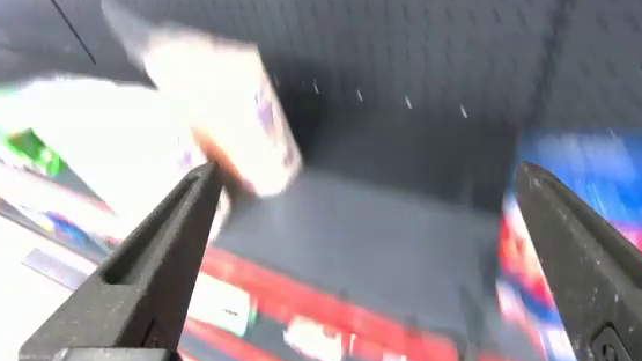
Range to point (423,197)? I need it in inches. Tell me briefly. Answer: The z-distance from the camera to point (423,197) is 15.9 inches.
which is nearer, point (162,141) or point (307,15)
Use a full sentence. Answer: Between point (307,15) and point (162,141), the nearer to the camera turns out to be point (162,141).
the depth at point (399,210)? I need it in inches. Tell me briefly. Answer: The picture puts point (399,210) at a depth of 15.7 inches.
